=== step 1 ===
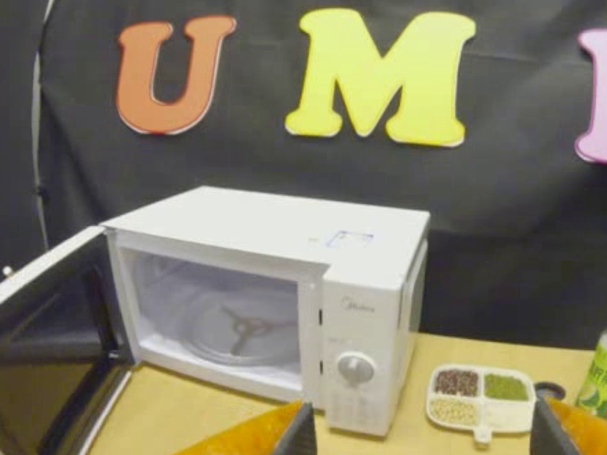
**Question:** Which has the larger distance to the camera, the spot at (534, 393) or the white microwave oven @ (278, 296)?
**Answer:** The white microwave oven @ (278, 296).

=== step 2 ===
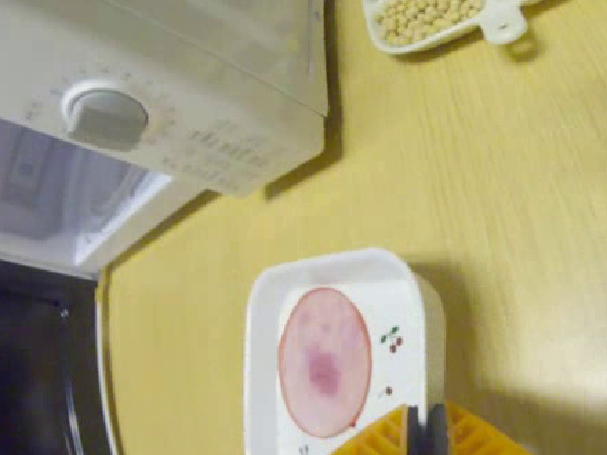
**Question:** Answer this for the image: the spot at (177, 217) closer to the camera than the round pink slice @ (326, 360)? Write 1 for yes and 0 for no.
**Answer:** 0

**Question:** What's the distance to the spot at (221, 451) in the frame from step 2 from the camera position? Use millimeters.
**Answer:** Roughly 273 millimetres.

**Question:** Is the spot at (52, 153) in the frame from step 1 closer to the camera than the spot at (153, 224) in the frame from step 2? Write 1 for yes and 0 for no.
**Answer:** 0

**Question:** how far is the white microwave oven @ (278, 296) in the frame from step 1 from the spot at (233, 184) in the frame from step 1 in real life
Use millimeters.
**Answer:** Roughly 306 millimetres.

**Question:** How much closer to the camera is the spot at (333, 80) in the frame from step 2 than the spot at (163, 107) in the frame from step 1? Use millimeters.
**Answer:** 585 millimetres.

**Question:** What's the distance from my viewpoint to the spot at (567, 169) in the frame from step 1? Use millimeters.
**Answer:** Roughly 697 millimetres.

